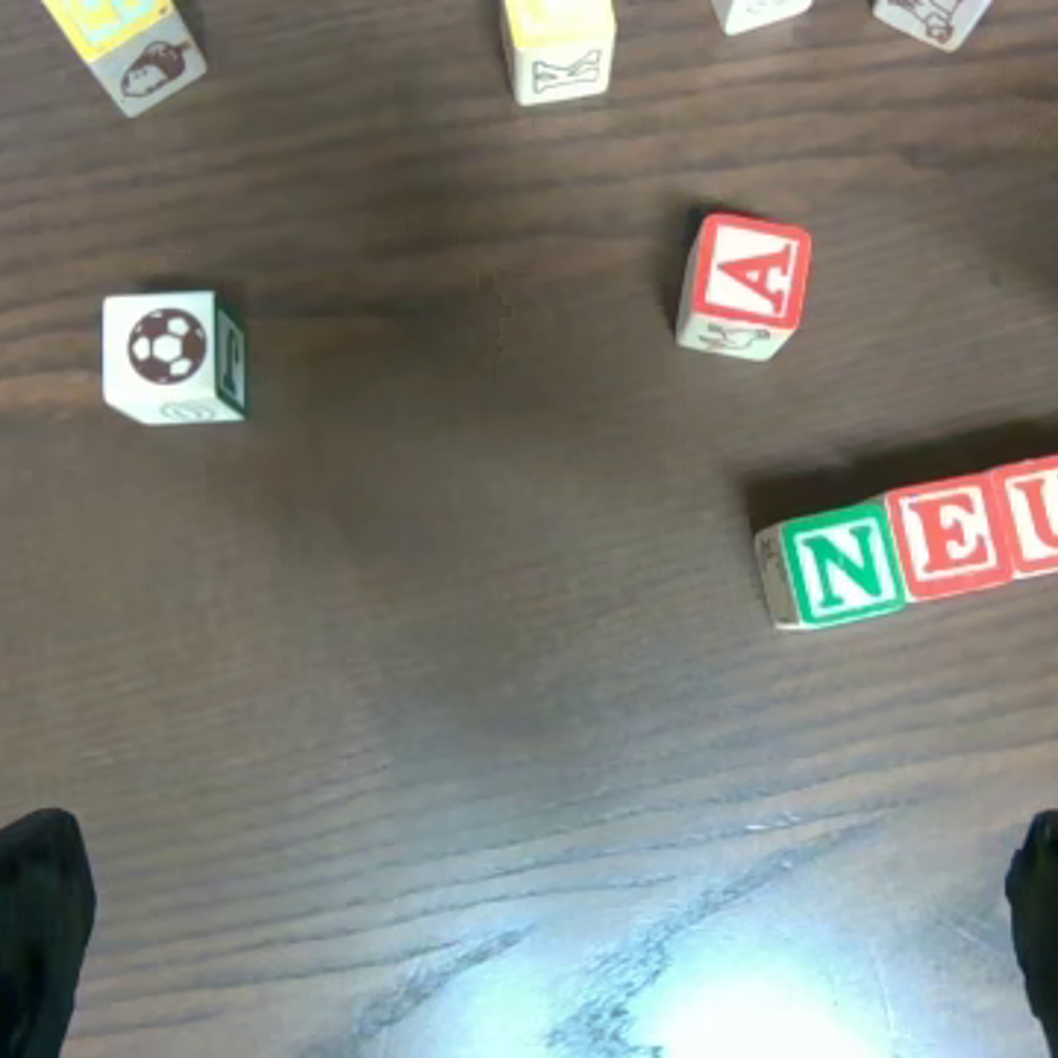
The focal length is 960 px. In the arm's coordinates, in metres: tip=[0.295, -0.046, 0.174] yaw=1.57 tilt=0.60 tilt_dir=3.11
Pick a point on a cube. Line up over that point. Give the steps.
Cube: at (545, 77)
Where the gripper would land: (522, 738)
Error right in the image ≈ 0.003 m
Error up in the image ≈ 0.194 m
Image right, in the arm's axes = (cos(yaw), sin(yaw)) = (cos(1.57), sin(1.57)) = (0.001, 1.000)
Image up, in the arm's axes = (-sin(yaw), cos(yaw)) = (-1.000, 0.001)
Move = error right * image right + error up * image up = 0.003 * (0.001, 1.000) + 0.194 * (-1.000, 0.001) = (-0.194, 0.003) m
Target = tip + move = (0.295, -0.046) + (-0.194, 0.003) = (0.101, -0.043) m
Distance to move = sqrt((-0.194)^2 + 0.003^2) = 0.194 m
Lined up already (within 0.02 m)? 0.194 >= 0.02, so no
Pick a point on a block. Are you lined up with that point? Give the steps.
Block: at (747, 268)
Where the gripper would land: (522, 738)
Error right in the image ≈ 0.059 m
Error up in the image ≈ 0.129 m
Image right, in the arm's axes = (cos(yaw), sin(yaw)) = (cos(1.57), sin(1.57)) = (0.001, 1.000)
Image up, in the arm's axes = (-sin(yaw), cos(yaw)) = (-1.000, 0.001)
Move = error right * image right + error up * image up = 0.059 * (0.001, 1.000) + 0.129 * (-1.000, 0.001) = (-0.129, 0.059) m
Target = tip + move = (0.295, -0.046) + (-0.129, 0.059) = (0.166, 0.013) m
Distance to move = sqrt((-0.129)^2 + 0.059^2) = 0.142 m
Lined up (within 0.02 m)? 0.142 >= 0.02, so no
